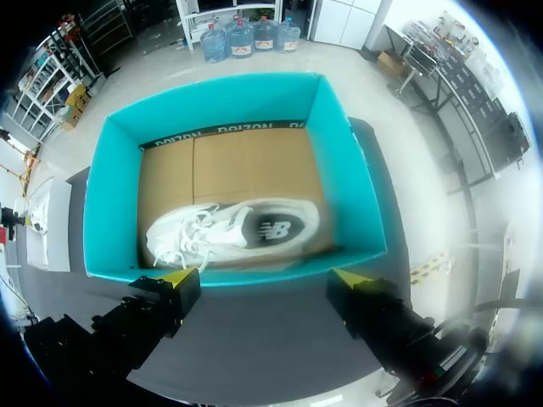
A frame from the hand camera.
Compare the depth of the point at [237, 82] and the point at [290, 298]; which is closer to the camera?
The point at [237, 82] is closer.
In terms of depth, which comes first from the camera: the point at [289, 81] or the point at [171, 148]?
The nearer one is the point at [289, 81].
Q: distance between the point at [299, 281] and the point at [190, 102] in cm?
roughly 37.5 cm
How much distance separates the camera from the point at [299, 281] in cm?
The point at [299, 281] sits about 30.2 cm away.
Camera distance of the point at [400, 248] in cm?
I'd estimate 31.9 cm.
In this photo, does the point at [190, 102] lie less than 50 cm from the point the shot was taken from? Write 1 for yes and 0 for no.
1
